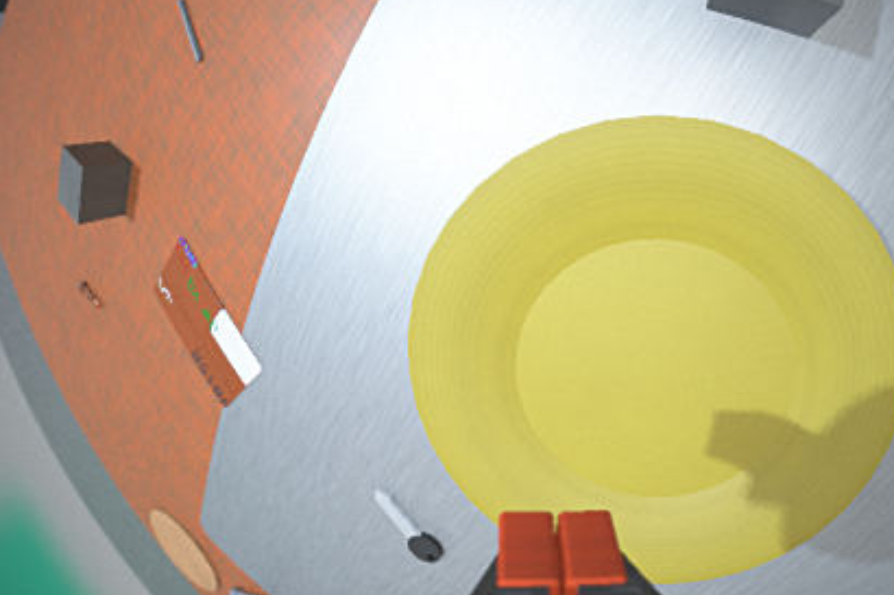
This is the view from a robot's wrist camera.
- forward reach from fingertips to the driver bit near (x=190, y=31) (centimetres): 15.1
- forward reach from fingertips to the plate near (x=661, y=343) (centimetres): 7.4
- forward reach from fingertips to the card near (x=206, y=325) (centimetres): 15.1
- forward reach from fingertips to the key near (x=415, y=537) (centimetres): 10.5
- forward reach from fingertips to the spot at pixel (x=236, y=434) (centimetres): 14.9
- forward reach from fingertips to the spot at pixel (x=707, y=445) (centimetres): 6.6
